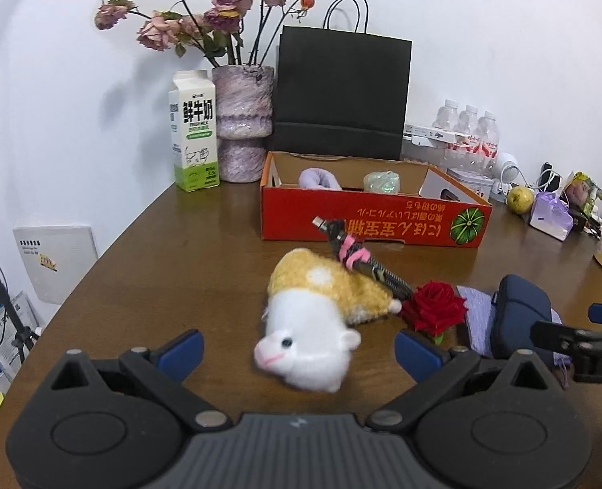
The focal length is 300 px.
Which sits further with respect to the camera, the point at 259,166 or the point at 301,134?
the point at 259,166

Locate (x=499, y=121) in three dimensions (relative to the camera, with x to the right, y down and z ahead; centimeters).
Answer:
(53.5, -34.0, 62.9)

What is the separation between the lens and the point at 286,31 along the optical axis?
1.517 ft

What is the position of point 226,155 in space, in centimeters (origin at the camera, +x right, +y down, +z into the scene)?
(-15.0, -18.0, 57.3)

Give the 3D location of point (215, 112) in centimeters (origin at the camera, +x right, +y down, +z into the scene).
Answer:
(-15.8, -24.8, 50.6)

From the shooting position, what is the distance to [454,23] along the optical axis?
51.3 cm

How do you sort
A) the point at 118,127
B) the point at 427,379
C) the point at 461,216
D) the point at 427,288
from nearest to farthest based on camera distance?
the point at 427,379
the point at 427,288
the point at 461,216
the point at 118,127

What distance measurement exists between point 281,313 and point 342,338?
0.044m

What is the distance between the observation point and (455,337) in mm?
236

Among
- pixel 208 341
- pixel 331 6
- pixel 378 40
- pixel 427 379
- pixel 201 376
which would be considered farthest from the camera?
pixel 331 6

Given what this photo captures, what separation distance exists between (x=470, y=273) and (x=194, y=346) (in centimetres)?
34.1

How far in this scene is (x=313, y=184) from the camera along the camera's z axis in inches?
15.61

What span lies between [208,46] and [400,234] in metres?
0.477

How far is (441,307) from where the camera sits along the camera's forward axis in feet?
0.762

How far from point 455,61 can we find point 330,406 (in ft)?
2.523

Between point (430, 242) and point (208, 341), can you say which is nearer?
point (208, 341)

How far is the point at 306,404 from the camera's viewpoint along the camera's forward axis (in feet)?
0.590

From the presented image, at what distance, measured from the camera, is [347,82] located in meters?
0.507

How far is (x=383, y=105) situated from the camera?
523 mm

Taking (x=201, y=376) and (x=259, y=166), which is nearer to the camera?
(x=201, y=376)

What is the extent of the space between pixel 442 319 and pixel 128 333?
0.895 ft

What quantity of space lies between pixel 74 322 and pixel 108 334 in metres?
0.049

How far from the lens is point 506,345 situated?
0.185 m
